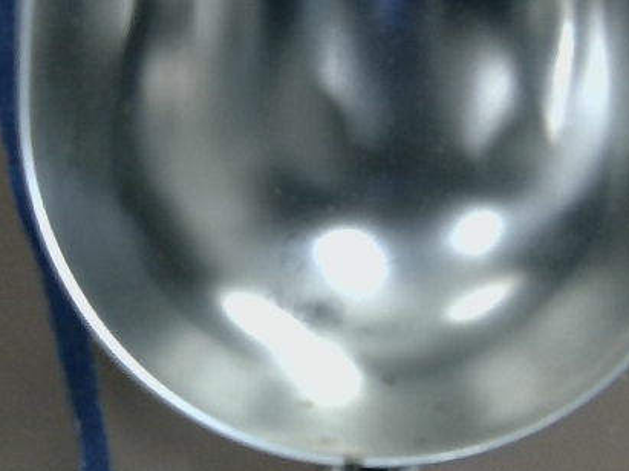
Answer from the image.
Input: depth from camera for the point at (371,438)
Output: 108 mm
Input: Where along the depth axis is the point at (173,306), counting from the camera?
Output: 116 mm
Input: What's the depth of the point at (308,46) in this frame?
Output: 124 mm
